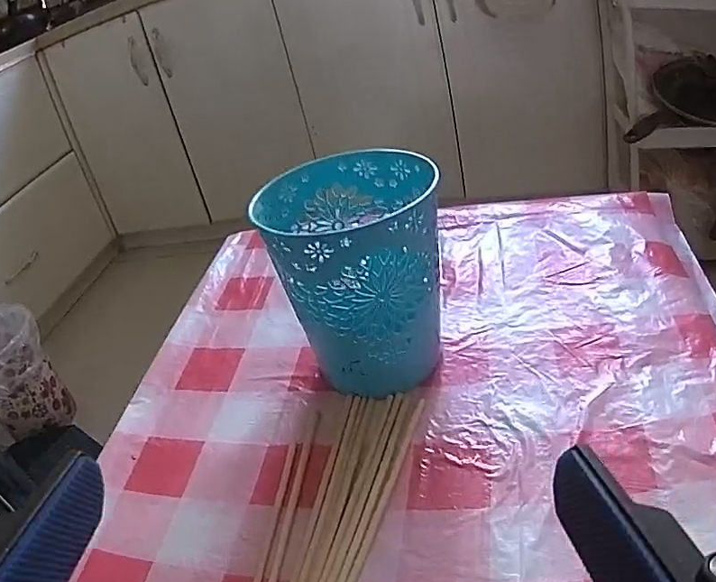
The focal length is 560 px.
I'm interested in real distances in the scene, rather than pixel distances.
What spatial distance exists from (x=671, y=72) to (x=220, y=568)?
1.218 meters

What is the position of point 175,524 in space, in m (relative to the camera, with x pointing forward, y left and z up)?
(0.354, 0.128, -0.166)

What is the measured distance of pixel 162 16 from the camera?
4.050 ft

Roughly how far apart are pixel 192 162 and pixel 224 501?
1.286m

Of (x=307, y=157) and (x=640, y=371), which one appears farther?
(x=307, y=157)

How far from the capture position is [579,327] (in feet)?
1.465

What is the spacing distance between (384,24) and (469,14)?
0.641 feet

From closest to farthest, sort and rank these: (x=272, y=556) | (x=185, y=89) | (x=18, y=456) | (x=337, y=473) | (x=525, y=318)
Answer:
(x=272, y=556)
(x=337, y=473)
(x=525, y=318)
(x=18, y=456)
(x=185, y=89)

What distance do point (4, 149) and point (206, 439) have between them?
127.3 cm

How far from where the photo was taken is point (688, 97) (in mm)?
964

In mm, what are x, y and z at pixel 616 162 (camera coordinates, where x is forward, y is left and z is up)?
(1175, -606, 299)

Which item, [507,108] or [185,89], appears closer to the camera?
[507,108]

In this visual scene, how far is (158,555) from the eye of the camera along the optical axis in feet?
1.091

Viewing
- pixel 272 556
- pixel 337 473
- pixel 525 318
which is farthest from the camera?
pixel 525 318

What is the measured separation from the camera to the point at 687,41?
970 mm

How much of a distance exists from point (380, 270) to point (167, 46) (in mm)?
1226

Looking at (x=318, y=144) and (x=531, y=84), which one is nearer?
(x=531, y=84)

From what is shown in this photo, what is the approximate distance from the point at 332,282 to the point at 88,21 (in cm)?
136.5

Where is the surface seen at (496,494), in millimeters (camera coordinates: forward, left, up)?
(336, -91, -131)

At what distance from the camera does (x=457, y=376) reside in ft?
1.423

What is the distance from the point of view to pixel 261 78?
1302mm

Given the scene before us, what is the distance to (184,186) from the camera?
5.064 ft

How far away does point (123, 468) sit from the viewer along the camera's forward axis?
0.404 m
